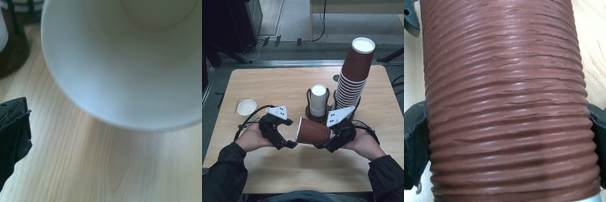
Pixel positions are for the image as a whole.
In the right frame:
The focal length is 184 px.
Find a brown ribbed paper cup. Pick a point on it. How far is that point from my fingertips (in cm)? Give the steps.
Where the fingertips would meet: pixel (500, 111), depth: about 11.2 cm
Brown ribbed paper cup: pixel (506, 104), depth: about 5.6 cm
Ahead = object depth - fingertip depth = 5.6 - 11.2 = -5.6 cm
Right of the fingertips: about -0.3 cm
Down from the fingertips: about -0.5 cm
Total distance = sqrt(ahead^2 + right^2 + down^2) = sqrt((-5.6)^2 + (-0.3)^2 + (-0.5)^2) = 5.6 cm
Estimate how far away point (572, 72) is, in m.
0.066
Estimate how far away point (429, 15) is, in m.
0.073
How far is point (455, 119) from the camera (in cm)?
6.2
